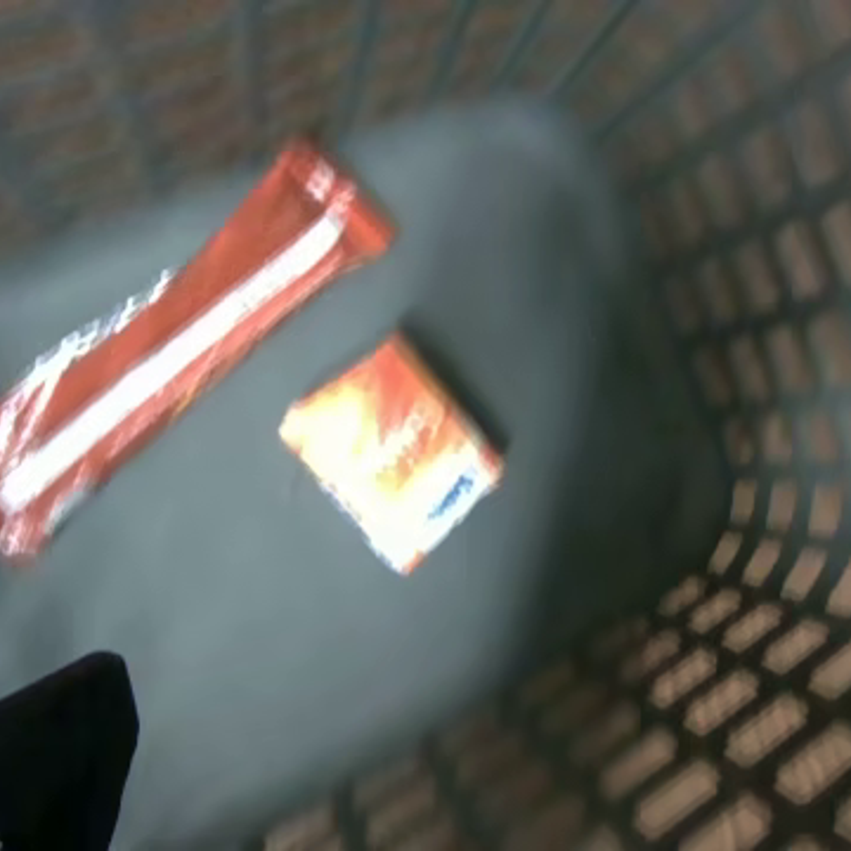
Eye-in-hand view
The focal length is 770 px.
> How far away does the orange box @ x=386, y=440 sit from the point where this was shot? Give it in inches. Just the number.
11.4
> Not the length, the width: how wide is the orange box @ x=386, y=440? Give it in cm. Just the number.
7.1
